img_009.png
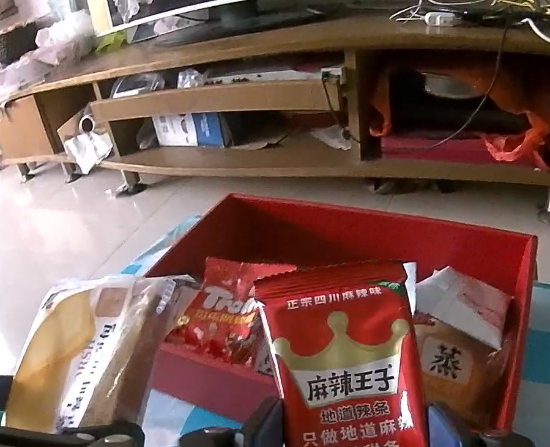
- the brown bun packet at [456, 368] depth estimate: 23.6cm
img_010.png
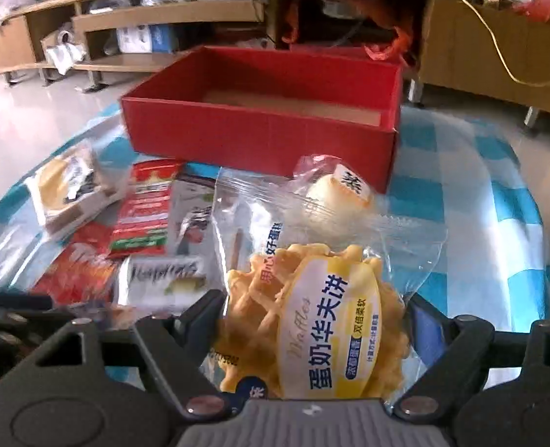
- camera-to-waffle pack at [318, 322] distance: 11.8cm
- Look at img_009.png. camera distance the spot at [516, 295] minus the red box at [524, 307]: 5.0cm
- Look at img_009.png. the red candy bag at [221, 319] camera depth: 31.4cm
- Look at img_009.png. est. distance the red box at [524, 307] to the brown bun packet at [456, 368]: 6.0cm
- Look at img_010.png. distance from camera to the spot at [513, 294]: 23.9cm
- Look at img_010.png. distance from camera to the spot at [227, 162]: 35.4cm
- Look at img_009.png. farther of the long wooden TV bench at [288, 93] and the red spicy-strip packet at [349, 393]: the long wooden TV bench
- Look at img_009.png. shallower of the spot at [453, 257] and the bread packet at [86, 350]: the bread packet at [86, 350]
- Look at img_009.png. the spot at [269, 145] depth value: 106.2cm
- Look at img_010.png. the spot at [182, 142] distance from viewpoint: 35.5cm
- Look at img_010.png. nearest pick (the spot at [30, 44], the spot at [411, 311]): the spot at [411, 311]
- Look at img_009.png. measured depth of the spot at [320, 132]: 105.8cm
